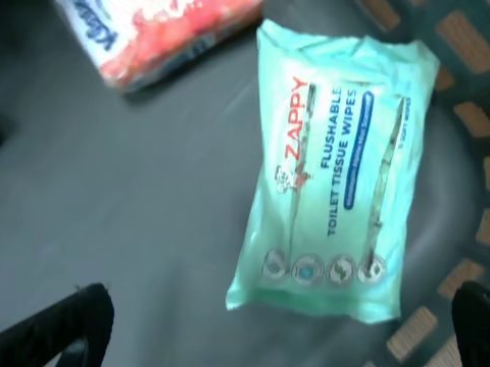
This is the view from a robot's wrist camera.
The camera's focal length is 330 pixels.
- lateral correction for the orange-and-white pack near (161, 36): Left.
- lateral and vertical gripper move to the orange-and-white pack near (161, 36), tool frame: Left 4.7 cm, up 6.8 cm.
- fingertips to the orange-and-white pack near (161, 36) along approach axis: 6.9 cm.
